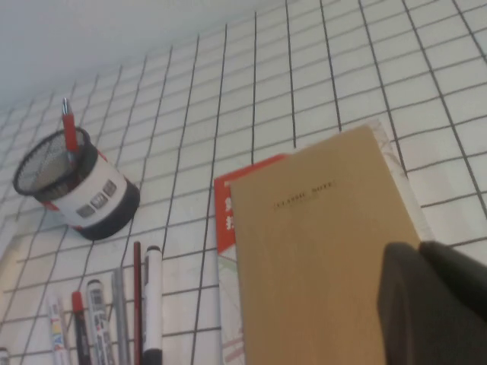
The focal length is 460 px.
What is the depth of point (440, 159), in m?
0.389
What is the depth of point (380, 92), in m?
0.468
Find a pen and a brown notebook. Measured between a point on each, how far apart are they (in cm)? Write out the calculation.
Pen: at (153, 289), depth ≈ 42.3 cm
Brown notebook: at (316, 216), depth ≈ 37.2 cm
Gap across the image ≈ 15.8 cm
Depth gap = 42.3 − 37.2 = 5.1 cm
Distance = √(gap across the image² + depth gap²) = √(15.8² + 5.1²) = 16.6 cm
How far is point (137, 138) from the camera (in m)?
0.607
